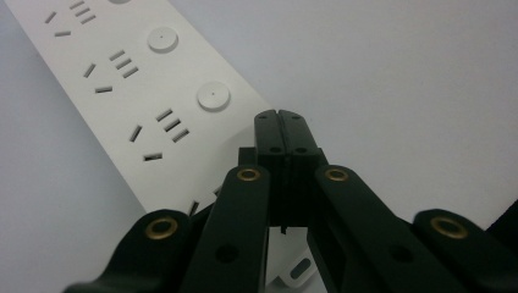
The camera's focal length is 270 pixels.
1. Would moving the power strip left or right bring it to the horizontal centre of the image? Return JSON.
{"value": "right"}
2. Is the round button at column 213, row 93 too wide for gripper fingers that max out at 1 in? Return JSON.
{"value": false}
